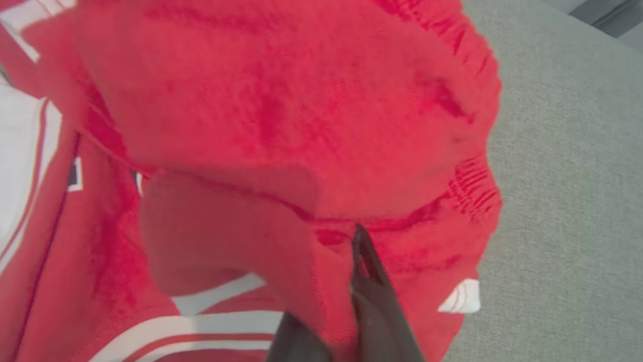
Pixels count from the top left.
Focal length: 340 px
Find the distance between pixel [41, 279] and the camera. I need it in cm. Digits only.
10.8
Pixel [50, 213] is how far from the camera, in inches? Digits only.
4.2
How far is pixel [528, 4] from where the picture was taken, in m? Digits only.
0.253
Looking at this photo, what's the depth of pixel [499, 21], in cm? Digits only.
23.3
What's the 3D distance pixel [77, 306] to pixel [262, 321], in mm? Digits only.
62
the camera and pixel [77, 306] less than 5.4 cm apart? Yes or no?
No
